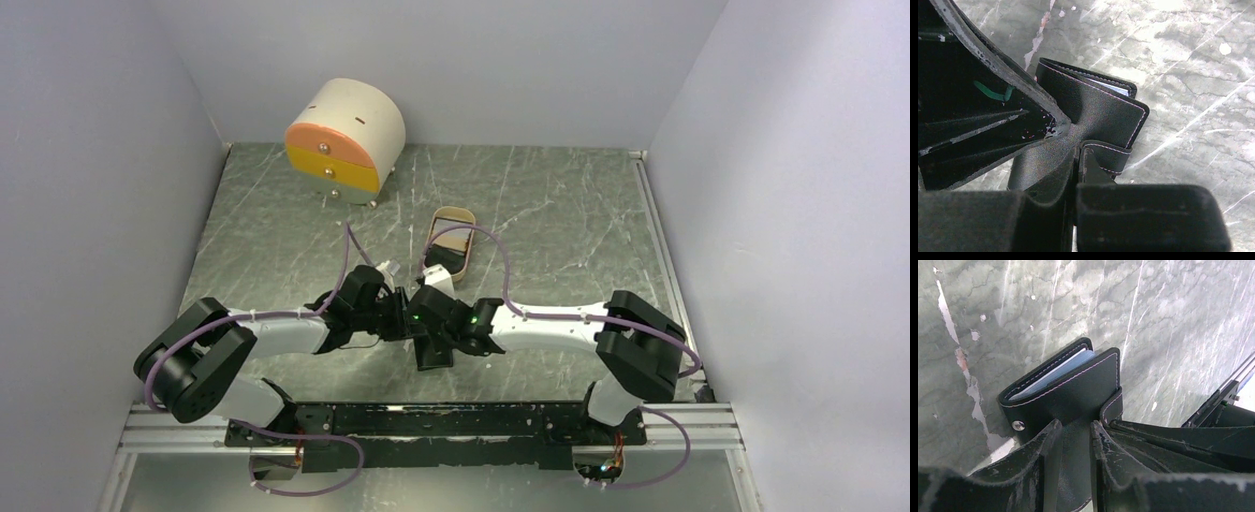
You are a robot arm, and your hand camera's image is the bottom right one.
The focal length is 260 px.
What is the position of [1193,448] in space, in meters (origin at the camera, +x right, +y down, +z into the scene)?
(0.052, 0.031, 0.125)

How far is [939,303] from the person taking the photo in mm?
103

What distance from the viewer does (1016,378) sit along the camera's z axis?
0.140 m

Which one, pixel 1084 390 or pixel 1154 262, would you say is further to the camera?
pixel 1154 262

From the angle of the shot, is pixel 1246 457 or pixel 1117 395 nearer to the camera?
pixel 1246 457

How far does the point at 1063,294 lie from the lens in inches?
5.77

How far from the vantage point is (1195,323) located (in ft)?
0.946

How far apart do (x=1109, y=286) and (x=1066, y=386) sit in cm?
7.5

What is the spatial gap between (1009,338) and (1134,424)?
3.36 inches

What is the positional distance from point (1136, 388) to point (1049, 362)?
11.0cm

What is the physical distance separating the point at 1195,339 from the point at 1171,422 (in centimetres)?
10.4

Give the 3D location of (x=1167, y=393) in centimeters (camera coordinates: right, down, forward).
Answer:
(9.1, 0.9, 29.0)

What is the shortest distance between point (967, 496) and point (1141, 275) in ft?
0.635

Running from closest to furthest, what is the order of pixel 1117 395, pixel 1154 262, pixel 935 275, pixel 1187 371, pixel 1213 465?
pixel 935 275, pixel 1213 465, pixel 1117 395, pixel 1154 262, pixel 1187 371

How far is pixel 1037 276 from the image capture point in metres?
0.131

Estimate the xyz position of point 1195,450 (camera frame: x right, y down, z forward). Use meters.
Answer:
(0.053, 0.031, 0.125)

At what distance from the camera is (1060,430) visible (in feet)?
0.486

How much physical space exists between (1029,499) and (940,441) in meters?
0.071

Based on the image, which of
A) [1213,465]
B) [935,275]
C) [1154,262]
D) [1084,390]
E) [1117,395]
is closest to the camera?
[935,275]

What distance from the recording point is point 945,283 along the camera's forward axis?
0.337 ft

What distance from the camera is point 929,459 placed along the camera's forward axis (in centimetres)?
11.7

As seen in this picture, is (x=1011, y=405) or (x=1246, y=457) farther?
(x=1011, y=405)

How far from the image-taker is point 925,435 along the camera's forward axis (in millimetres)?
113
